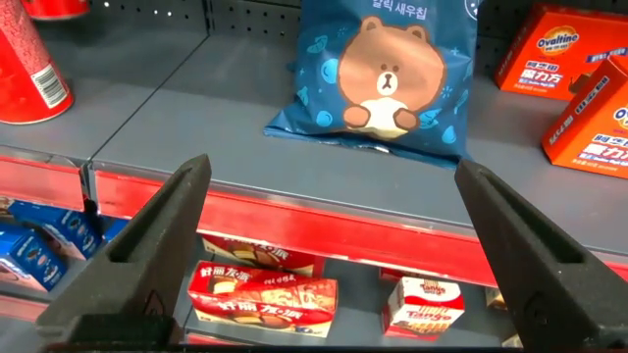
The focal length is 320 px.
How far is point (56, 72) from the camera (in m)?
0.309
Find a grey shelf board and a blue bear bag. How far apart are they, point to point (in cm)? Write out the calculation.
Grey shelf board: pixel (206, 114), depth ≈ 33.6 cm
Blue bear bag: pixel (387, 50), depth ≈ 24.7 cm
Difference across the image ≈ 17.2 cm
Depth difference = 33.6 − 24.7 = 8.9 cm
Total distance = √(difference across the image² + depth difference²) = √(17.2² + 8.9²) = 19.4 cm
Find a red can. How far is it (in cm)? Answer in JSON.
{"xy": [35, 97], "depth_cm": 29.5}
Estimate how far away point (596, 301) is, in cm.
6.6
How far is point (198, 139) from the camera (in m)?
0.307
